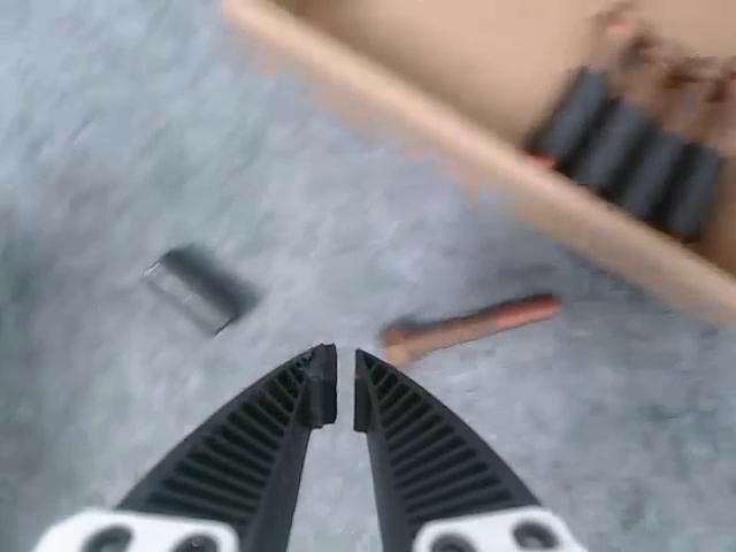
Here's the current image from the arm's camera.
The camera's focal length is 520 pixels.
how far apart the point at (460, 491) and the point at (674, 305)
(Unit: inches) 6.9 inches.
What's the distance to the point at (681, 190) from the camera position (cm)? 20.1 centimetres.
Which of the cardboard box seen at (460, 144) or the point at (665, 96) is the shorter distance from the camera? The cardboard box seen at (460, 144).
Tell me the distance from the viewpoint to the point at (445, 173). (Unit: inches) 8.0 inches.
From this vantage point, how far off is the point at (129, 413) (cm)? 21.3 centimetres.
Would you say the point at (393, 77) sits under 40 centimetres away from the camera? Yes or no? Yes.
